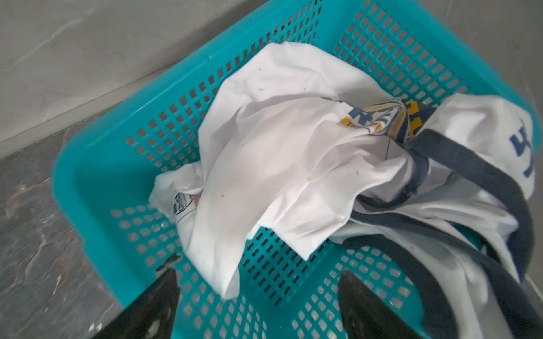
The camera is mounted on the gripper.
Q1. Relative to the gripper's current aim, how far over and up or down is the teal basket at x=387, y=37, in meters?
A1. 0.148 right / 0.117 up

Q2. gripper pushed 0.1 metres where it points... still short of the teal basket? Reply YES or NO.
A2. YES

